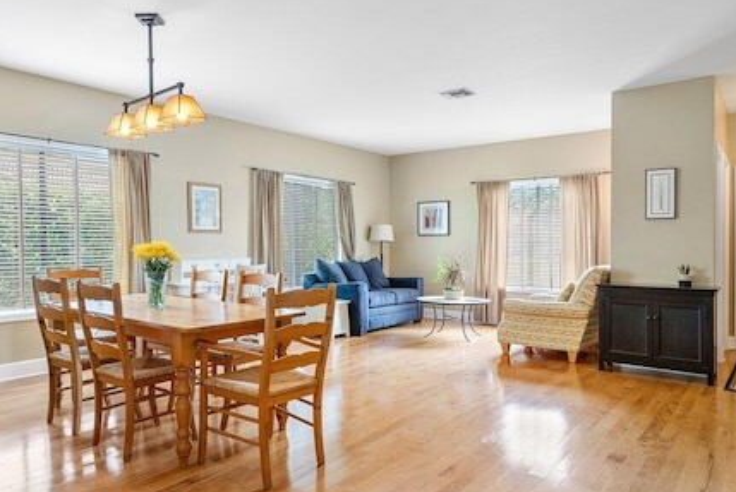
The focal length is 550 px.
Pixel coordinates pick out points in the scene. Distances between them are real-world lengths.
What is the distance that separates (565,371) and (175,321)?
3.78m

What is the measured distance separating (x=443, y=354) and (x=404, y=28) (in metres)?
3.38

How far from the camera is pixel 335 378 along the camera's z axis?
15.5ft

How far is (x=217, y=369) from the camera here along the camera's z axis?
4.10 metres

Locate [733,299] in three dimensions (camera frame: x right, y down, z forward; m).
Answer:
(3.90, 0.58, 6.47)

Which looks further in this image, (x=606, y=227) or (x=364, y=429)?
(x=606, y=227)

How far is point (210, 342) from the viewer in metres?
2.81

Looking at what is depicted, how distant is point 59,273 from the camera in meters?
3.94

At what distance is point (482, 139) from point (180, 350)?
637 centimetres

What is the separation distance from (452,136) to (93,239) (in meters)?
4.90

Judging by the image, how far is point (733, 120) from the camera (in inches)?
258

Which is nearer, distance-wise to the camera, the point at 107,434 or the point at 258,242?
the point at 107,434

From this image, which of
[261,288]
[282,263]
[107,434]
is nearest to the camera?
[107,434]

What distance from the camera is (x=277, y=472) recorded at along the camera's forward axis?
2720 millimetres

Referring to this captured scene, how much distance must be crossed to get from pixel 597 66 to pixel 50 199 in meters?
4.85

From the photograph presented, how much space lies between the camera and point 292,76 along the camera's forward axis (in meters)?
4.84

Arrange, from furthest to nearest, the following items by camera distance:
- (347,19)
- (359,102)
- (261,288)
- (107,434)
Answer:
(359,102)
(261,288)
(347,19)
(107,434)

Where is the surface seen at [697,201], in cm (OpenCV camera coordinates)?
(282, -38, 517)

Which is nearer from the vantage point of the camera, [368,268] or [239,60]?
[239,60]

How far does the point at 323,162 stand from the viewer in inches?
309

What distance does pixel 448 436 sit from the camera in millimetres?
3355

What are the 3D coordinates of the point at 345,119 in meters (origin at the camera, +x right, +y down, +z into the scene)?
(-0.29, -1.51, 6.59)

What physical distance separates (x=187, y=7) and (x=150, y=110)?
687 mm
